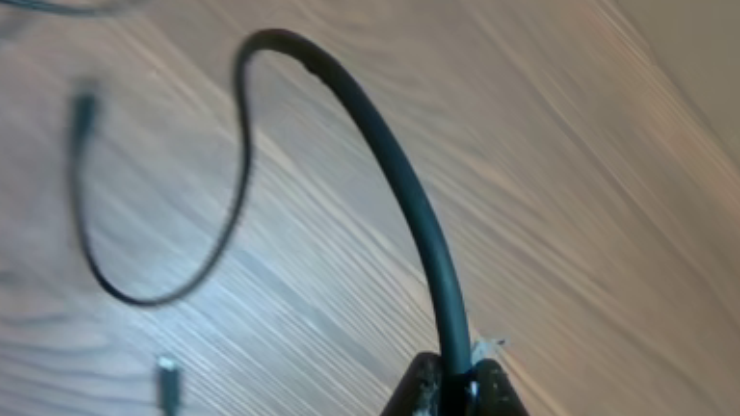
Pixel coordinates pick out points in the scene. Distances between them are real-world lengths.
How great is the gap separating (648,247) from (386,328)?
0.305 metres

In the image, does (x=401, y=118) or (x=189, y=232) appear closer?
(x=189, y=232)

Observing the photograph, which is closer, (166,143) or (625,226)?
(166,143)

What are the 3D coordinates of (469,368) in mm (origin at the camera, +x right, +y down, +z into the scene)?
(15, 23, 91)

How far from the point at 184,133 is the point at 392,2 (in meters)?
0.197

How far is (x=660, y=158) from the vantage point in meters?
0.632

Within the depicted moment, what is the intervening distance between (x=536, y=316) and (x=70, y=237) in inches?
14.09

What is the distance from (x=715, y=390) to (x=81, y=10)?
67.3 centimetres

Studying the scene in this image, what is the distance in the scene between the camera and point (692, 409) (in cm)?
61.6

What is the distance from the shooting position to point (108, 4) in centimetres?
41.5

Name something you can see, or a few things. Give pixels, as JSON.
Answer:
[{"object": "held cable", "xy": [397, 176]}]

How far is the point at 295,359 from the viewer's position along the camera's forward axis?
0.447 m

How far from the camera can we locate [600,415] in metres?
0.561

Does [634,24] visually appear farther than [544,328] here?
Yes

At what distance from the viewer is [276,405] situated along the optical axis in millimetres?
438

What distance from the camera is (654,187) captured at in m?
0.624

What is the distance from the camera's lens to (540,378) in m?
0.536

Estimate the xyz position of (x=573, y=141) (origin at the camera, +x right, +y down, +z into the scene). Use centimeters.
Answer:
(19.5, -6.4, 57.8)
